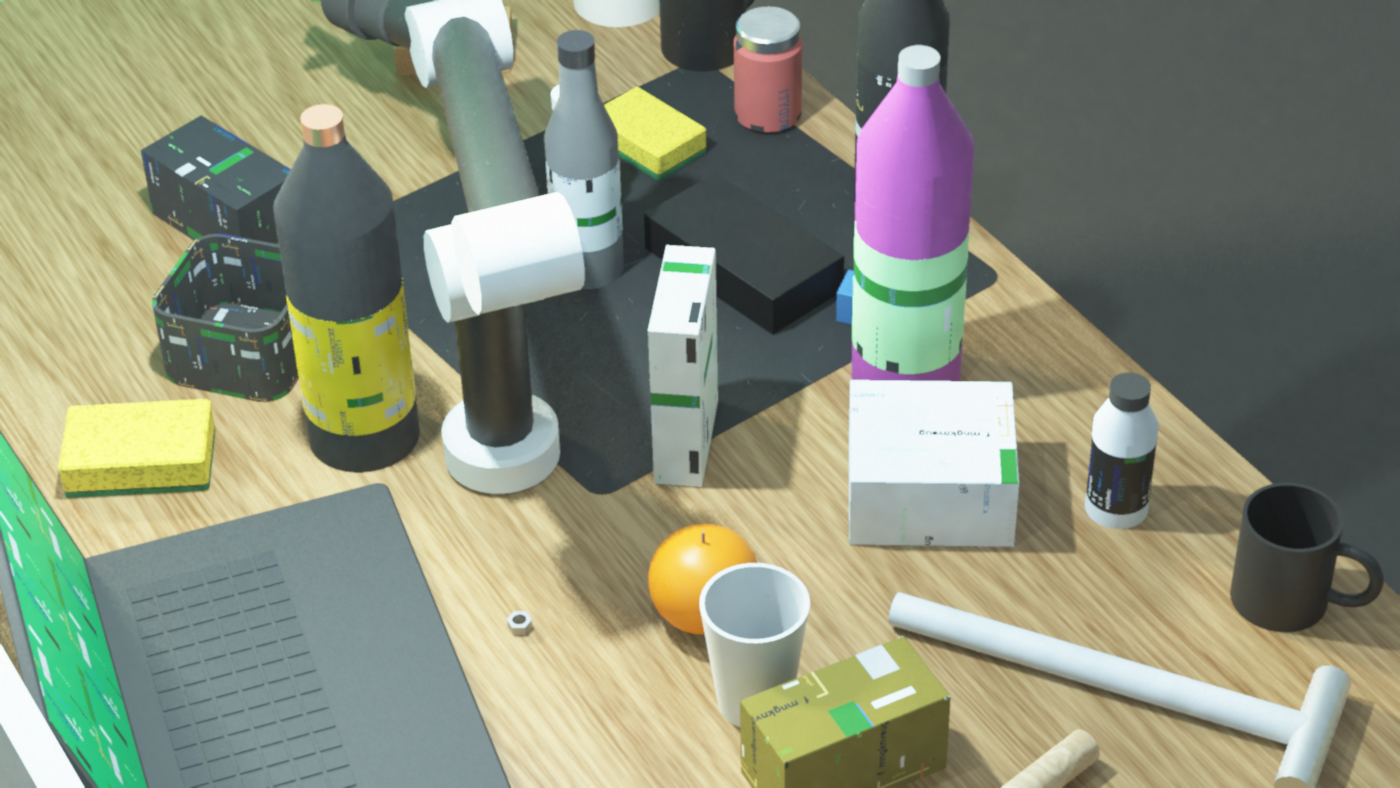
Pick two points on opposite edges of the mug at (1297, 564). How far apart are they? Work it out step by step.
True span ≈ 10.5 cm
Endpoints: (1267, 485), (1319, 619)
Span in pixels = √((1319 - 1267)² + (619 - 485)²) = 144 px
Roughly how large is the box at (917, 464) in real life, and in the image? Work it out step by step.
True span ≈ 12.5 cm
Endpoints: (849, 464), (1017, 464)
Span in pixels = 1017 - 849 = 168 px
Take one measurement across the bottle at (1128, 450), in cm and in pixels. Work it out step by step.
True span ≈ 4.6 cm
Endpoints: (1091, 446), (1154, 454)
Span in pixels = √((1154 - 1091)² + (454 - 446)²) = 64 px
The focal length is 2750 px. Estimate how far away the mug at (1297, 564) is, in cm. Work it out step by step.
Depth = focal length × true span / span in pixels = 2750 × 10.5 / 144 = 200.5 cm
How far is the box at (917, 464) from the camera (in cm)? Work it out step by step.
Depth = focal length × true span / span in pixels = 2750 × 12.5 / 168 = 204.6 cm
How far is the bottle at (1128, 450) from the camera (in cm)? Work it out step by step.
Depth = focal length × true span / span in pixels = 2750 × 4.6 / 64 = 197.7 cm
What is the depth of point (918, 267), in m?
2.10
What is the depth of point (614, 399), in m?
2.21
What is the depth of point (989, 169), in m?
3.55
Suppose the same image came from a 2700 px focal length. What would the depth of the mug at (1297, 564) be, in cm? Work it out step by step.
Depth = focal length × true span / span in pixels = 2700 × 10.5 / 144 = 196.9 cm
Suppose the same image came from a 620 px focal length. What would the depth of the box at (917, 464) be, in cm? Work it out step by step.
Depth = focal length × true span / span in pixels = 620 × 12.5 / 168 = 46.1 cm
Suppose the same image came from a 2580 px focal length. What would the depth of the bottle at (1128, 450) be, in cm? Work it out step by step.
Depth = focal length × true span / span in pixels = 2580 × 4.6 / 64 = 185.4 cm
